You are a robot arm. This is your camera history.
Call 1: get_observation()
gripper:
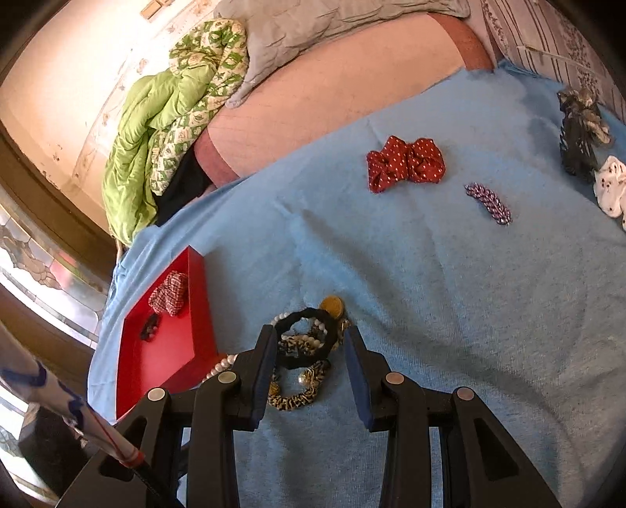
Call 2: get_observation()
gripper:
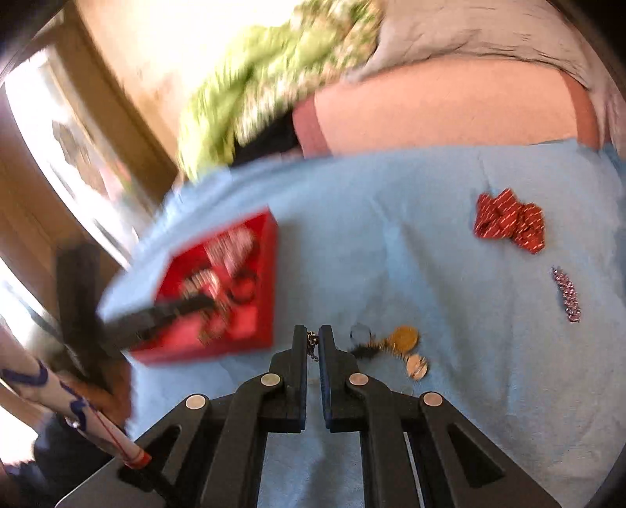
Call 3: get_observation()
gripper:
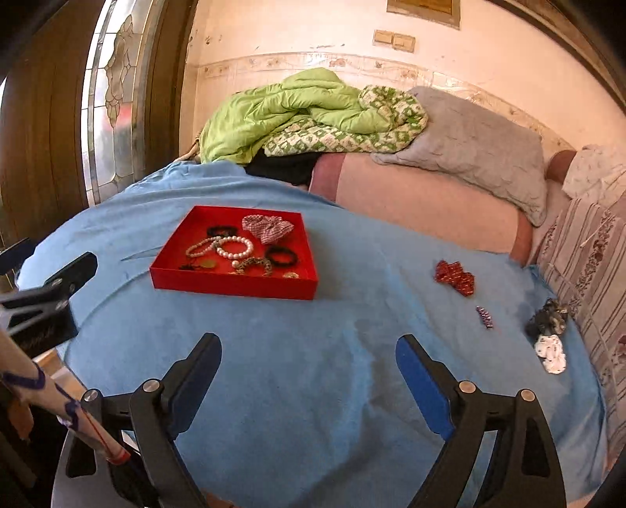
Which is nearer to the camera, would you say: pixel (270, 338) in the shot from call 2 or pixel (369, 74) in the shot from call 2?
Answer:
pixel (270, 338) in the shot from call 2
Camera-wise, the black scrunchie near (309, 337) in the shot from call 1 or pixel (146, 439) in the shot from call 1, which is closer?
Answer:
pixel (146, 439) in the shot from call 1
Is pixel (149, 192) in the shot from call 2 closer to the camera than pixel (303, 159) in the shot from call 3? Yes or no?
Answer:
no
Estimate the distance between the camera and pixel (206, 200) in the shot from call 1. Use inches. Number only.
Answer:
21.7
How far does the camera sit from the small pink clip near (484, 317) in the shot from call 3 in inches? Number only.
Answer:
13.4
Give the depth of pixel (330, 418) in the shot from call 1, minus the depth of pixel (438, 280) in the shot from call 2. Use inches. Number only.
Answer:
-2.6
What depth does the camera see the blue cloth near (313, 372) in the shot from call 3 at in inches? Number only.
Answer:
9.3
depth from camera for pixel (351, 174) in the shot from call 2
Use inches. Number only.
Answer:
16.7
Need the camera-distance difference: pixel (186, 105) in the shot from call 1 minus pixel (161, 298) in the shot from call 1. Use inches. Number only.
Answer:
3.5
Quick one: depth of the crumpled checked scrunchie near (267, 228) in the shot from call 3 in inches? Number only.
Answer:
17.3
